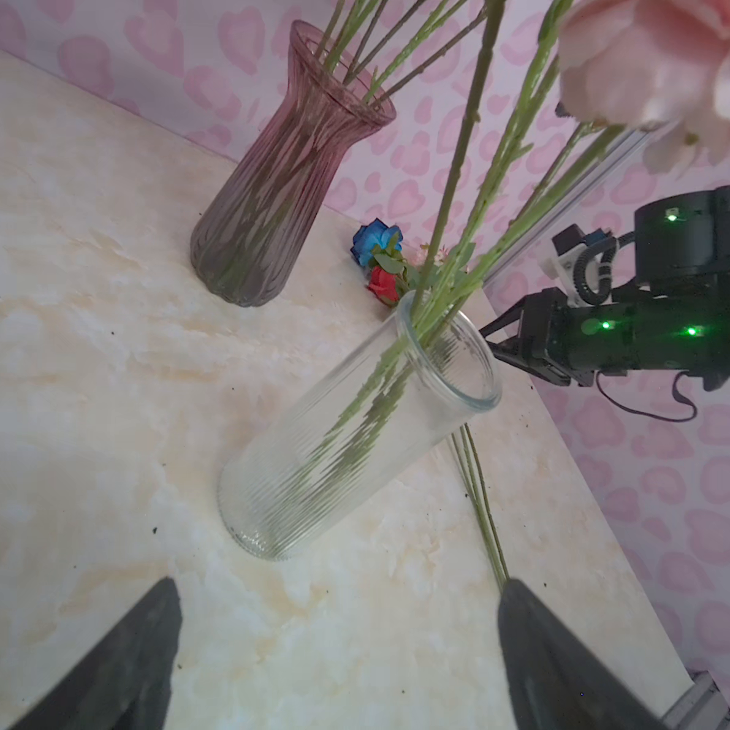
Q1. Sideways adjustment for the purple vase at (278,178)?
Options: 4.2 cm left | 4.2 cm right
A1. 4.2 cm left

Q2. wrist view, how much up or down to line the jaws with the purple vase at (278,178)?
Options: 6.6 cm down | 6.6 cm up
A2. 6.6 cm up

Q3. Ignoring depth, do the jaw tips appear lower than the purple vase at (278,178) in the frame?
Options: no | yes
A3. yes

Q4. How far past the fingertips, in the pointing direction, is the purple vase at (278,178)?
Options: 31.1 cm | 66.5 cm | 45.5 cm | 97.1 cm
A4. 31.1 cm

